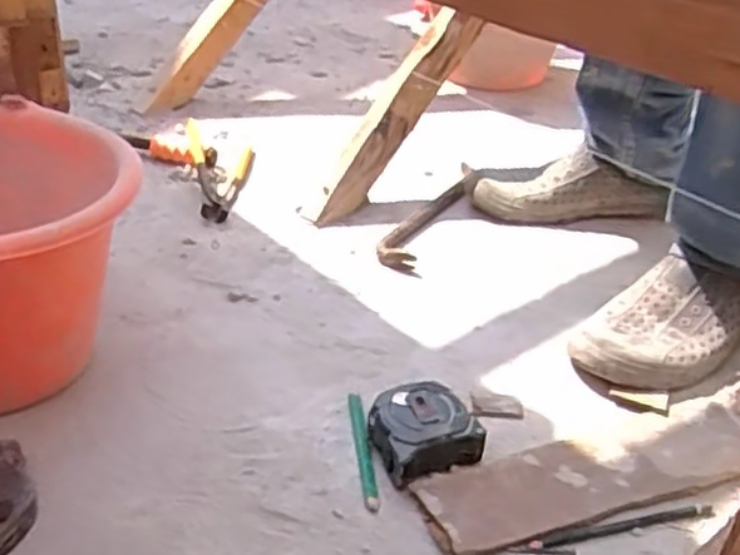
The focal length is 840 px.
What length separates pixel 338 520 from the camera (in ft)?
2.15

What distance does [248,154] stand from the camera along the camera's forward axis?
118.3cm

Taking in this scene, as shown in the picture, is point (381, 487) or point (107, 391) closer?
point (381, 487)

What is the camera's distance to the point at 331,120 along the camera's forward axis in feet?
4.19

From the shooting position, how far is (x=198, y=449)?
70.3 cm

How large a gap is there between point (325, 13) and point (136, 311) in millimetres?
1117

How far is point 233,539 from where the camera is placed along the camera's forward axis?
63.2 centimetres

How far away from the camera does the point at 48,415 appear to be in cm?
72.3

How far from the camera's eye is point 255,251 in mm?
980

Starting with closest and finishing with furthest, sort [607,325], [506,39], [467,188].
1. [607,325]
2. [467,188]
3. [506,39]

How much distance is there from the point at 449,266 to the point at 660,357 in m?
0.27

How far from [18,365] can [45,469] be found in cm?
9.0

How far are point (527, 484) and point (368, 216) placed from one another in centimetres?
46.2

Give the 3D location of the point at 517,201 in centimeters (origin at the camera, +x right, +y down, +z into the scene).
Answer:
(18.0, -9.4, 105.1)

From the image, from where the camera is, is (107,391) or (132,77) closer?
(107,391)

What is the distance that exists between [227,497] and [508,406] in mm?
267

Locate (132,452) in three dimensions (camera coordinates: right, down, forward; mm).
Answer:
(-200, 148, 698)

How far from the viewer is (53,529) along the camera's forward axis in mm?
628

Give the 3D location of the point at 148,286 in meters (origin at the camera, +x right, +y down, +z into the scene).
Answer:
(-0.241, 0.010, 0.903)

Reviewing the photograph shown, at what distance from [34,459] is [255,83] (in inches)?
34.37

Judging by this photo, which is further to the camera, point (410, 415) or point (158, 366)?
point (158, 366)

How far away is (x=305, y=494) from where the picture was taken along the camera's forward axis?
67.4 centimetres

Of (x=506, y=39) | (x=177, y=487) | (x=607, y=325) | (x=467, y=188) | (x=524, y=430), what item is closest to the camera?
(x=177, y=487)
